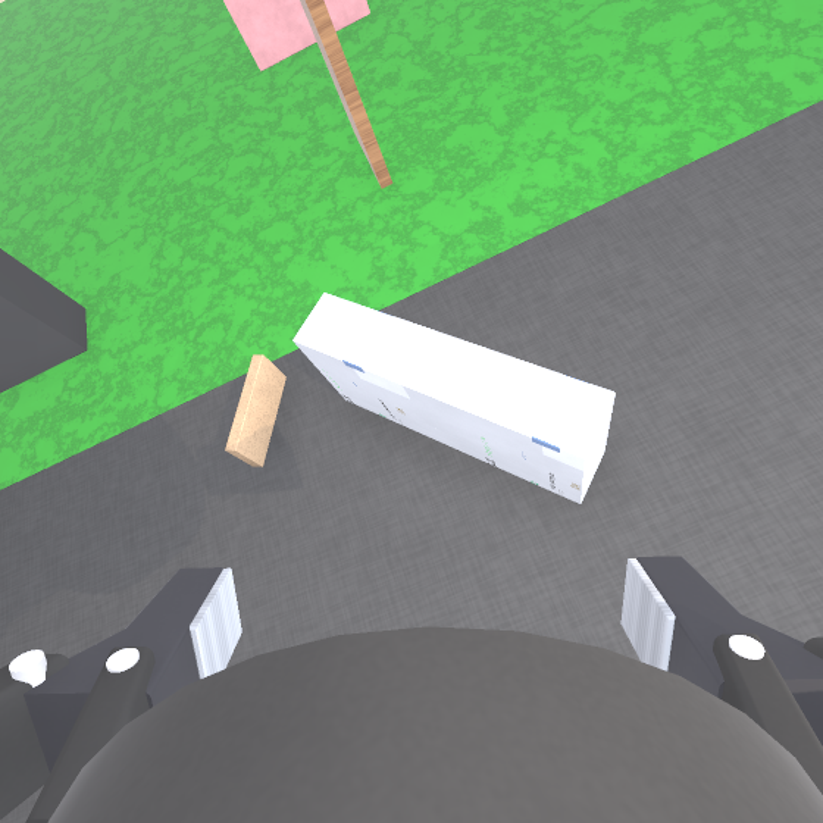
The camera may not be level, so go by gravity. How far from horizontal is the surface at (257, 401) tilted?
Around 89 degrees.

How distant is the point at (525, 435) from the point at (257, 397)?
Around 26.3 cm.

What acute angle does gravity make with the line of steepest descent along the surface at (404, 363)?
Around 90 degrees.

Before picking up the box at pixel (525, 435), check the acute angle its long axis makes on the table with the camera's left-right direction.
Around 30 degrees.

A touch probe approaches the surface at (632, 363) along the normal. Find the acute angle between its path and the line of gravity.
Around 0 degrees.

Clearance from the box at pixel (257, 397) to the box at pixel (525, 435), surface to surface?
Around 6.9 cm.

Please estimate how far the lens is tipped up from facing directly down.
Around 29 degrees.

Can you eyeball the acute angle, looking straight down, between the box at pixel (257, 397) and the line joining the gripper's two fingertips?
Around 80 degrees.

